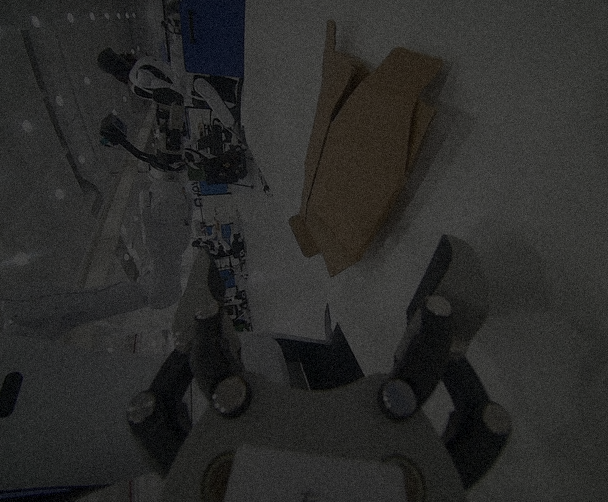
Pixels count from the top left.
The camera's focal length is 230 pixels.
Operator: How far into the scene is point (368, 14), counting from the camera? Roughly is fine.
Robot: 0.16 metres
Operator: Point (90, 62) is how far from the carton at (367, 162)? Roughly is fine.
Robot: 7.60 metres
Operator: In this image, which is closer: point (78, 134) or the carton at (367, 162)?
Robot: the carton at (367, 162)
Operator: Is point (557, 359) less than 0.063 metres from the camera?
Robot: no
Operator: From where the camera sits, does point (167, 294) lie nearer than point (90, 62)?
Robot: yes
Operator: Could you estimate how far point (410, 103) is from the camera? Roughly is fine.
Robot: 0.12 metres
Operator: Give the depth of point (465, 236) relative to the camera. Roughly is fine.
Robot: 0.12 metres
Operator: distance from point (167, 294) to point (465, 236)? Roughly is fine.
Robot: 0.74 metres
